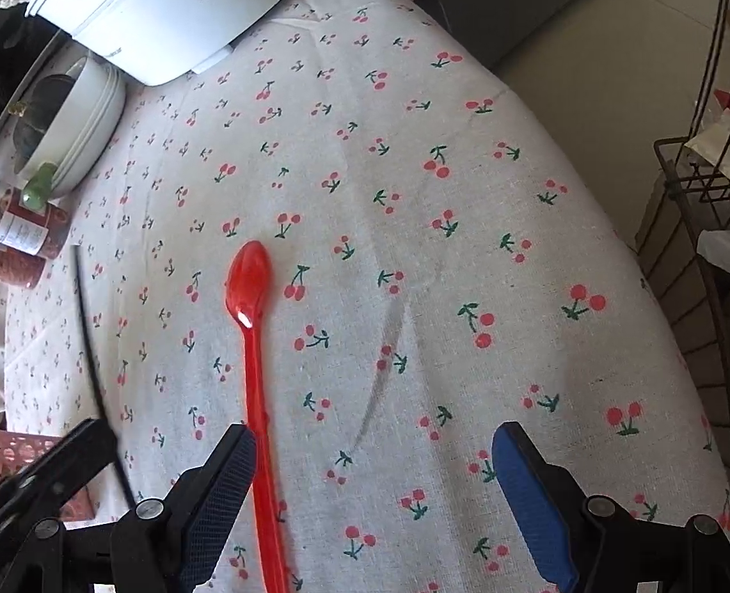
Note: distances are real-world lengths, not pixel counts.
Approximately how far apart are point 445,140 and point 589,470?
0.153 meters

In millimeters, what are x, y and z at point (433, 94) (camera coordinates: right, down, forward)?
(35, -107, 186)

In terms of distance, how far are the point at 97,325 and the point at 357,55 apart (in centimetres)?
27.0

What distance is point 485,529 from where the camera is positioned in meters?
0.119

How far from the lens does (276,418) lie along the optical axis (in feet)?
0.557

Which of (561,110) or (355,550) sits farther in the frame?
(561,110)

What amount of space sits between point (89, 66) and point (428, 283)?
0.410m

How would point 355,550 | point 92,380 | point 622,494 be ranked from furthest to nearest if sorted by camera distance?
point 92,380
point 355,550
point 622,494

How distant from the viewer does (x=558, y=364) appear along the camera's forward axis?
4.95 inches

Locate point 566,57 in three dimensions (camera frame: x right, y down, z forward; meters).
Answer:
(0.316, -0.392, 0.488)

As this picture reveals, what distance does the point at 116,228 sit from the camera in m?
0.277

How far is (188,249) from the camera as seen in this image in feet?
0.752

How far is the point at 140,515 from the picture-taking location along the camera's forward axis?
0.215 feet

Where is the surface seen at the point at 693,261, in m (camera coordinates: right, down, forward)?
(0.228, -0.030, 0.205)

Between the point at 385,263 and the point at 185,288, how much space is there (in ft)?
0.418

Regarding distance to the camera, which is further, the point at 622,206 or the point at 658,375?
the point at 622,206

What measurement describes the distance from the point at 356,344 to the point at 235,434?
2.77 inches

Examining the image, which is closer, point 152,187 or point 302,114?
point 302,114

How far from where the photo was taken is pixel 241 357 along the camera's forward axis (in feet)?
0.616

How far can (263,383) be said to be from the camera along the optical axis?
0.178 metres

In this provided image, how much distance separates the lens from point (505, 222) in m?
0.150

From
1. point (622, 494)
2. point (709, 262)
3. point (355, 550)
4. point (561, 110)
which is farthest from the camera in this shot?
point (561, 110)

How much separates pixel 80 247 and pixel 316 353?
29.1 centimetres
